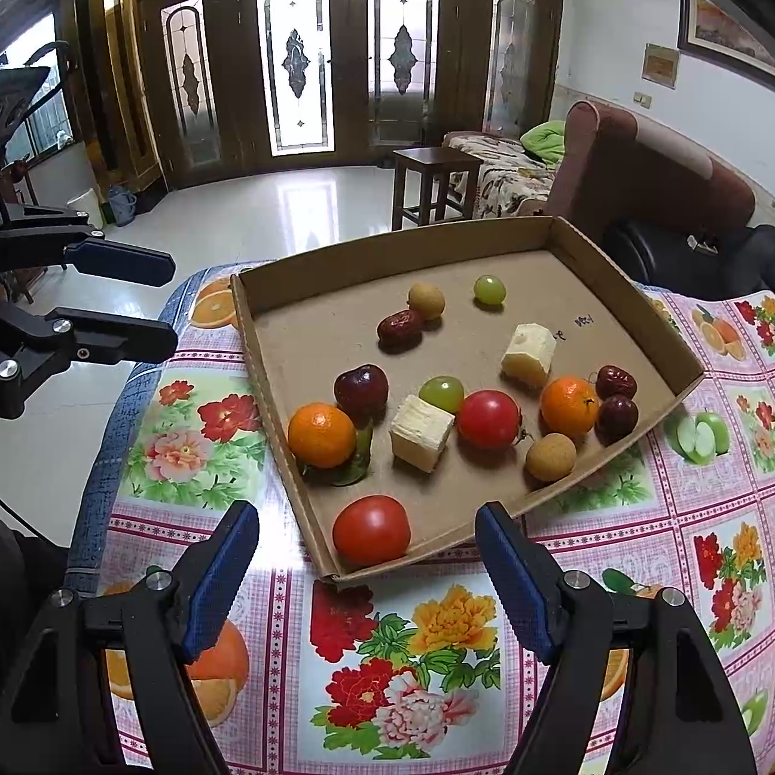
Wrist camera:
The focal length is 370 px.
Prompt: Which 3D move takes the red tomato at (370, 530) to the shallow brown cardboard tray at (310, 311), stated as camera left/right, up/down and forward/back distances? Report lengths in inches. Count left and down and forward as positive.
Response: +1.6, -4.8, +4.3

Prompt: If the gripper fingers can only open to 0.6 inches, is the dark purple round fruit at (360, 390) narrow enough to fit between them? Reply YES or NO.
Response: NO.

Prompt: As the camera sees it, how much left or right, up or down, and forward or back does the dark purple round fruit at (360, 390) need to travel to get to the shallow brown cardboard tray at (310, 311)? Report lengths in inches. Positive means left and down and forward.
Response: +1.4, -2.4, +2.5

